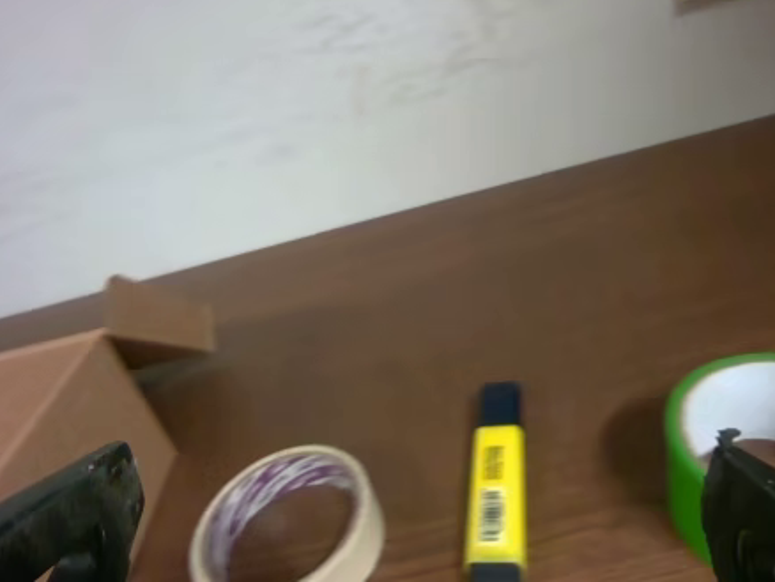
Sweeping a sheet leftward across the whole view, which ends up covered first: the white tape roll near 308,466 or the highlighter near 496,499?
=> The highlighter.
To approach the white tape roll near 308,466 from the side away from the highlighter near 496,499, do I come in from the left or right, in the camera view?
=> Left.
